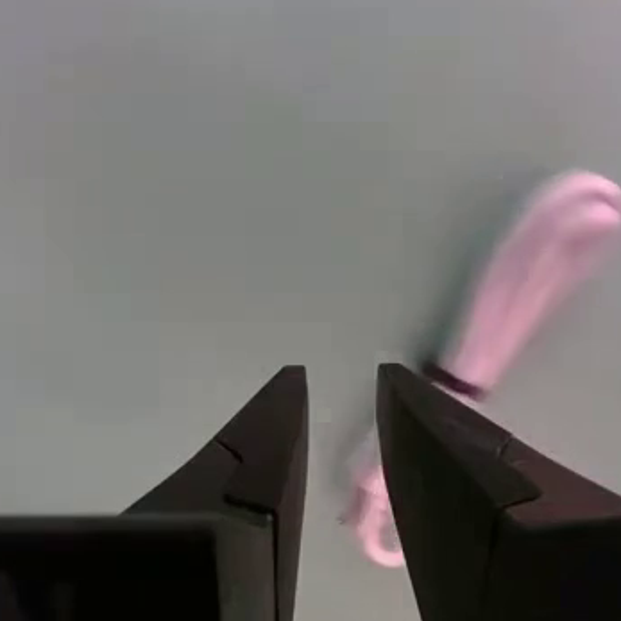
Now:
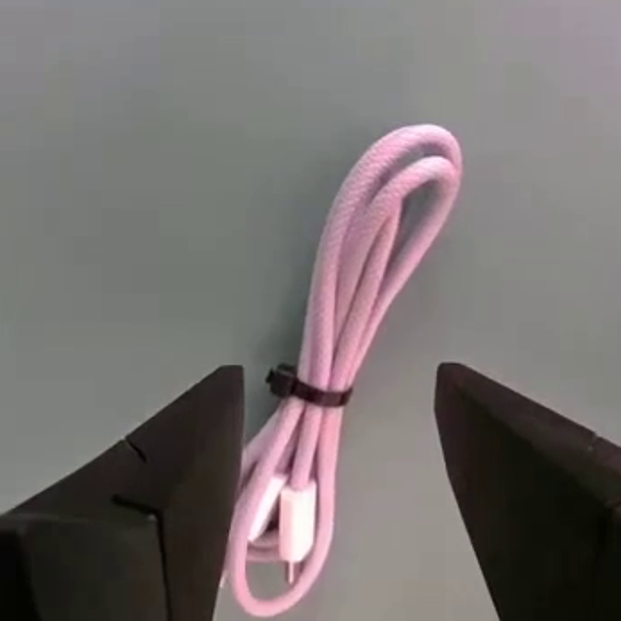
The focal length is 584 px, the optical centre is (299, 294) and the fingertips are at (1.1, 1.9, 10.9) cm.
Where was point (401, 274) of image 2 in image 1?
[554, 297]
